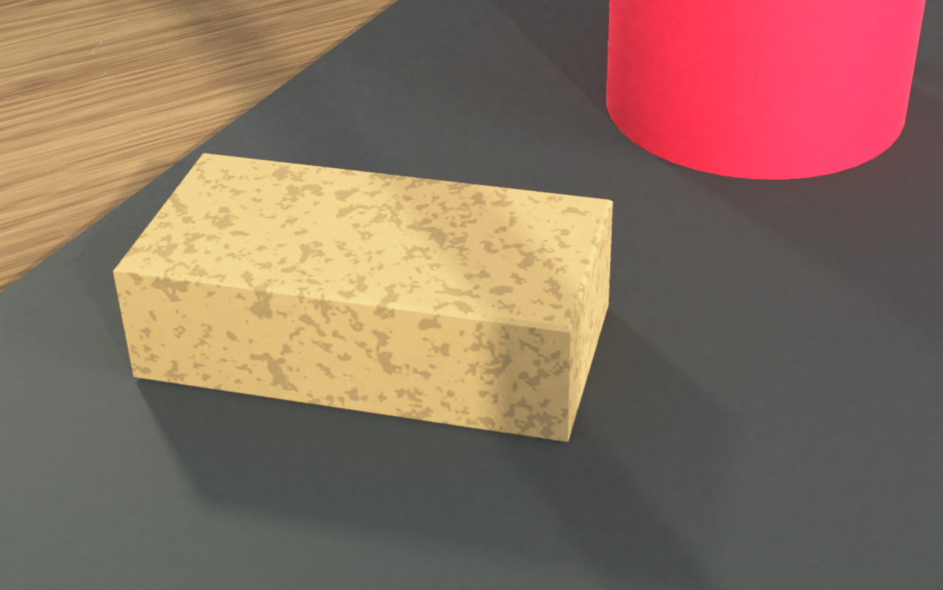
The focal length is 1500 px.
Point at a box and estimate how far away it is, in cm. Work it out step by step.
Position in the image: (372, 293)
Endpoints: (127, 252), (602, 323)
Span in pixels = √((602 - 127)² + (323 - 252)²) = 480 px
Real span ≈ 9.8 cm
Distance = focal length · real span / span in pixels = 1500 · 9.8 / 480 = 30.6 cm
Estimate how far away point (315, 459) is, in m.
0.292
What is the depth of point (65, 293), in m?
0.339
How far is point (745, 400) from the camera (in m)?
0.304
